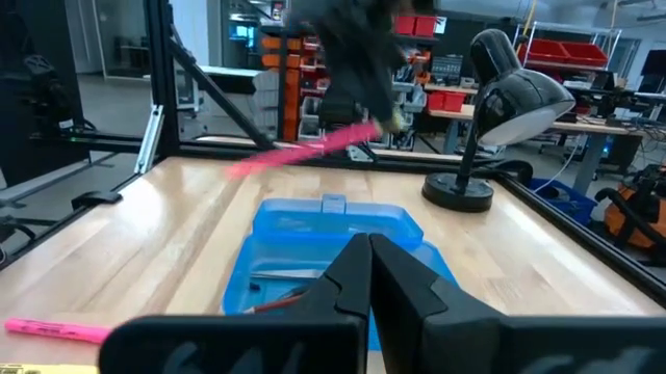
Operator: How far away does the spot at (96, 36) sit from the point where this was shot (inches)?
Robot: 166.8
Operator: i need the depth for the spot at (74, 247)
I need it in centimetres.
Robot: 38.2
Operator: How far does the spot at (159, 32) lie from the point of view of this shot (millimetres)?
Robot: 610
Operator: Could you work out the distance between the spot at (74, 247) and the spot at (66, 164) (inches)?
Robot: 109.9
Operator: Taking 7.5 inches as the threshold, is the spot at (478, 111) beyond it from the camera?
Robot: Yes.
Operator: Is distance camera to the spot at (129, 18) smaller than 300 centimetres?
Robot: No.
